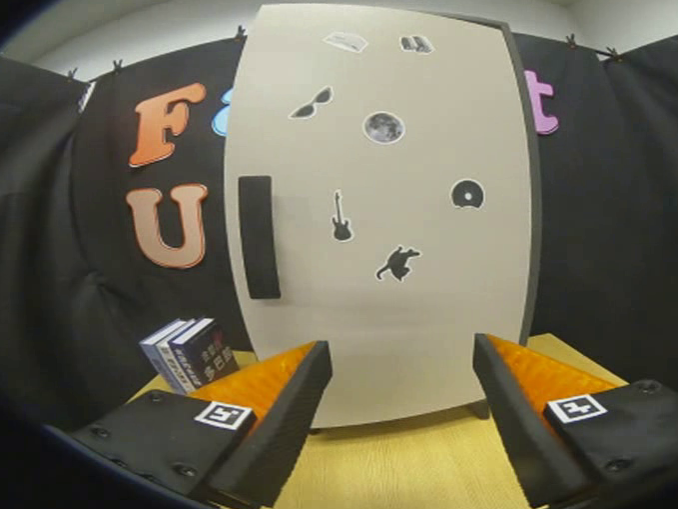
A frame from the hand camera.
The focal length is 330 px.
Which is nearer in depth, the spot at 442,132 or the spot at 197,341?
the spot at 442,132

Depth check: which is nearer the camera, the cabinet door seen at 381,210 or the spot at 543,59?
the cabinet door seen at 381,210

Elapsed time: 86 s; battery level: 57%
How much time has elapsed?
86 seconds

What's the distance between the spot at 197,341 and the spot at 442,132, in inches? Roughly is fine.
24 inches

the depth at the small white cabinet seen at 391,260, in inches? Roughly is fine.
15 inches

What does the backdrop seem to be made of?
Black fabric

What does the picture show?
A robot gripper faces a pale cabinet door decorated with stickers, with books beside it and colourful letters on a black curtain behind.

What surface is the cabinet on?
It stands on a light wooden surface.

